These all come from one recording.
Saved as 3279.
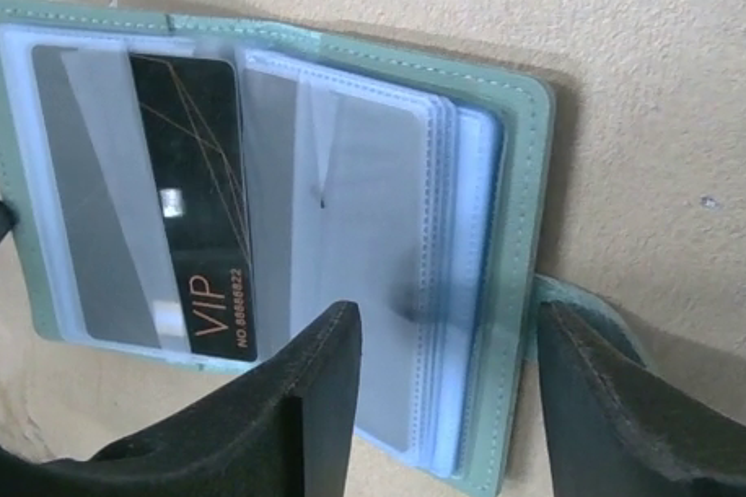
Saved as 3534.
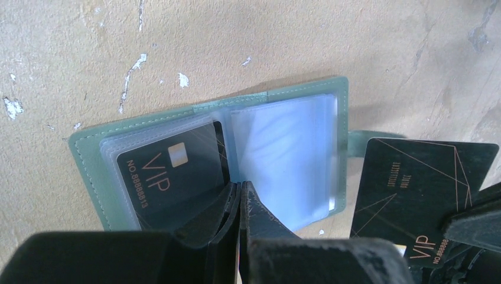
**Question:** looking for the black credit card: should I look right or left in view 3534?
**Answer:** Left

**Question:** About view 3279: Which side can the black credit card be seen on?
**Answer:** Left

